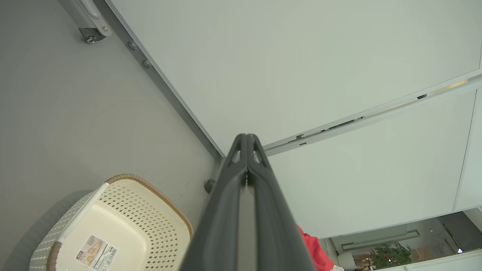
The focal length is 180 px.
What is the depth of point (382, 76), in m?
0.723
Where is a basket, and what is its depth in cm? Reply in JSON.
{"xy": [165, 226], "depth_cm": 53.2}
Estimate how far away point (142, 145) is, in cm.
66.6
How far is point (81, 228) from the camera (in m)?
0.414
